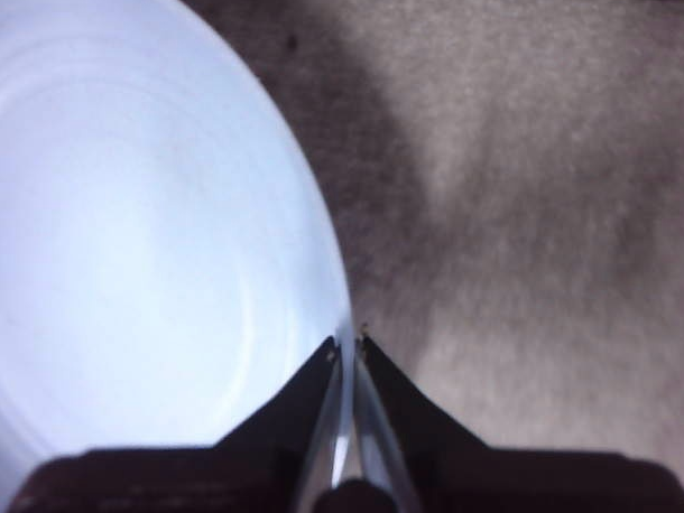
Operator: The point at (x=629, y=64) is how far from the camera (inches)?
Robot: It's about 4.5 inches away.
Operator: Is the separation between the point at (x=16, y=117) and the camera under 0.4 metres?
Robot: yes
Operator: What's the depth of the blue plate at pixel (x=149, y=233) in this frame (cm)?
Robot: I'd estimate 16.0 centimetres.
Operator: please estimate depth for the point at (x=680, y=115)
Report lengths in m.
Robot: 0.114 metres or so.
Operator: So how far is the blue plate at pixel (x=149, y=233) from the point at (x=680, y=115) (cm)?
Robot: My estimate is 14.7 centimetres.
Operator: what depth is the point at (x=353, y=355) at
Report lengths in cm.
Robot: Maybe 12.0 centimetres.
